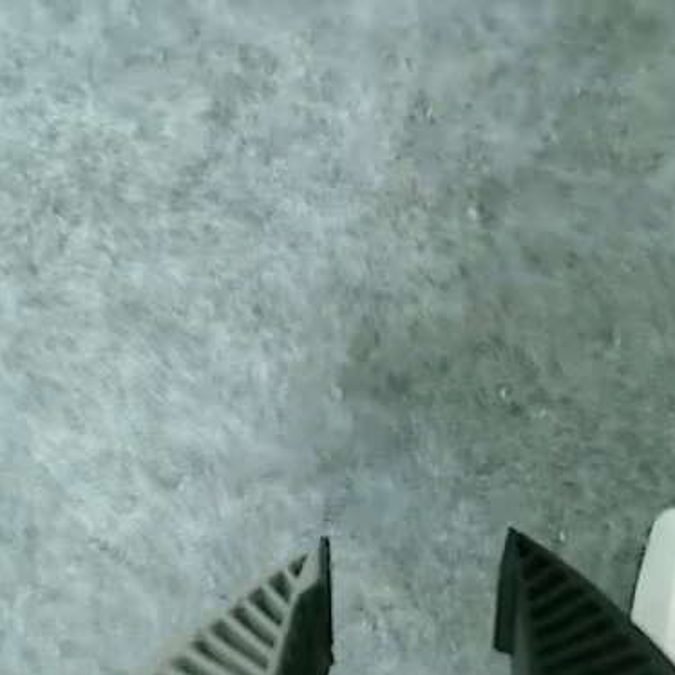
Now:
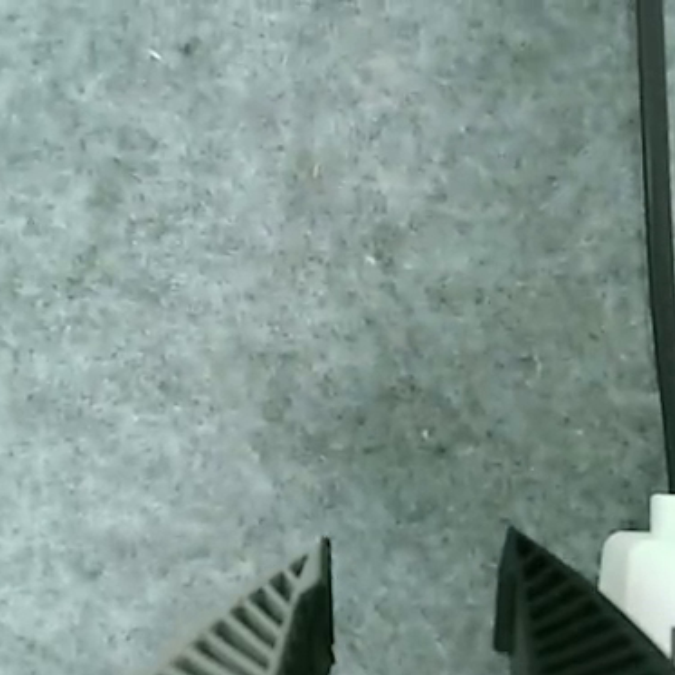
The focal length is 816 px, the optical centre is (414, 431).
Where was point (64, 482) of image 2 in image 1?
[149, 392]
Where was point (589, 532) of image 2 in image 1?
[644, 505]
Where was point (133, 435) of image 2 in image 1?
[223, 354]
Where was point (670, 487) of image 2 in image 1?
out of view
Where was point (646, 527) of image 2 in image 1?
out of view
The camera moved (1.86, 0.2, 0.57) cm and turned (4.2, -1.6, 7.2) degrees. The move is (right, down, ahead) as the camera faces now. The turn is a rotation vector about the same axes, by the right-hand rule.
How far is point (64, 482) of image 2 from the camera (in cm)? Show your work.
In image 1: (149, 392)
Lens distortion: small
Corrected for the turn = (149, 392) rotated by (-4.2, 1.6, -7.2) degrees = (175, 484)
Shift in x = 175 - 64 = 111 px
Pixels from centre = 175 - 414 = -239 px
Depth = (focal length * move right - pixels from centre * move ahead) / shift = (816 * 1.86 - (-239) * 0.57) / 111 = (1517.76 - (-136.23)) / 111 = 1653.99 / 111 = 14.9 cm
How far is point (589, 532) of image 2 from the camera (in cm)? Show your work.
In image 1: (644, 505)
Lens distortion: small
Corrected for the turn = (644, 505) rotated by (-4.2, 1.6, -7.2) degrees = (682, 535)
Shift in x = 682 - 589 = 93 px
Pixels from centre = 682 - 414 = 268 px
Depth = (focal length * move right - pixels from centre * move ahead) / shift = (816 * 1.86 - 268 * 0.57) / 93 = (1517.76 - 152.76) / 93 = 1365 / 93 = 14.7 cm
